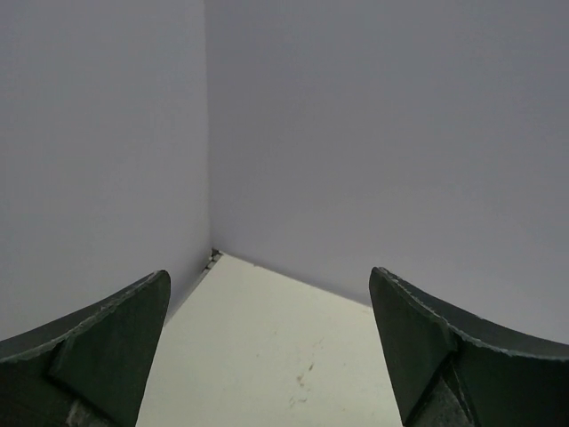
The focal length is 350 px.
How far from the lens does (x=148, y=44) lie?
0.497m

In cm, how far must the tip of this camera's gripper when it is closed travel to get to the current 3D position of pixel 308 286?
70.7

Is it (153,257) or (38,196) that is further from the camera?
(153,257)

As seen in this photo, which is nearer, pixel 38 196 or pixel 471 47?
pixel 38 196

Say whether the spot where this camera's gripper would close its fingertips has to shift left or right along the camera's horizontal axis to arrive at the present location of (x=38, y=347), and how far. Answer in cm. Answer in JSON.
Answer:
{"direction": "left", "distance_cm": 4.5}

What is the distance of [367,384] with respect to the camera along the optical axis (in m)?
0.659

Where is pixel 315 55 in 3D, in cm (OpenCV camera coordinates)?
(4.1, -26.7, 57.2)

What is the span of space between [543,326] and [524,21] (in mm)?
572

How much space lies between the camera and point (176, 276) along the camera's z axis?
79.3 centimetres

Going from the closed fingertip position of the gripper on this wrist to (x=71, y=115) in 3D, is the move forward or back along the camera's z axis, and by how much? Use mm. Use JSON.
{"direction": "forward", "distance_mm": 269}

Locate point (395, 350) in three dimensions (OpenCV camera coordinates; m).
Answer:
(0.036, 0.046, 0.119)

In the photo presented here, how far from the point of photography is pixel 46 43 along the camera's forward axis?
1.194 ft

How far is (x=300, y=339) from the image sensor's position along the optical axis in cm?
72.2

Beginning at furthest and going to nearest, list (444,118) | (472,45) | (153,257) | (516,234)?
1. (153,257)
2. (516,234)
3. (444,118)
4. (472,45)

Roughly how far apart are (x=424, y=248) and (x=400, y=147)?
220mm

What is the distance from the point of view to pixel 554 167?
535mm

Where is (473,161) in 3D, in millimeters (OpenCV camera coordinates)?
(305, -91, 573)

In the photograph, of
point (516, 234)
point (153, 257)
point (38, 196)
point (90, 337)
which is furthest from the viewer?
point (153, 257)

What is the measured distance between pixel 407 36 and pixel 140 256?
1.907ft

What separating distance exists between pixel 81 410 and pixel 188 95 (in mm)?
622

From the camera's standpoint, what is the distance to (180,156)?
0.666 metres

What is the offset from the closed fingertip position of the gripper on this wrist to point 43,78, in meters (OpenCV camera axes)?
(-0.261, -0.174, 0.224)

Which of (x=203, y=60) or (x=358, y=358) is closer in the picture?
(x=203, y=60)

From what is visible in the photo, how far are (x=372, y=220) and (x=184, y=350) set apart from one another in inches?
17.85

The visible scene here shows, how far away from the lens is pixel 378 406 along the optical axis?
62.7 centimetres

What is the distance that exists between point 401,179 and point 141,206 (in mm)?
465

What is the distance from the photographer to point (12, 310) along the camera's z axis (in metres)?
0.423
